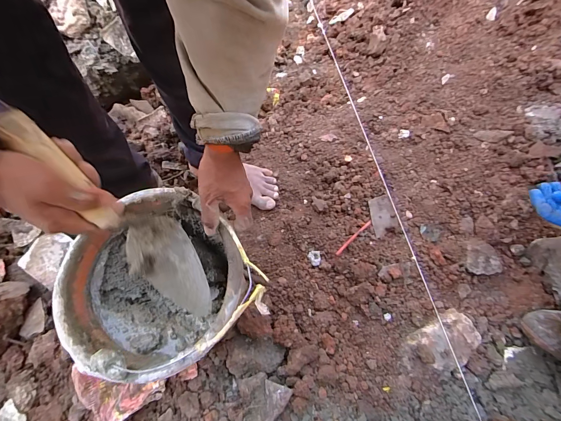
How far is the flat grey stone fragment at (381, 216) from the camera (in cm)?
67.8
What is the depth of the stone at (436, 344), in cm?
54.4
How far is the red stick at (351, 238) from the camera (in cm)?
66.4
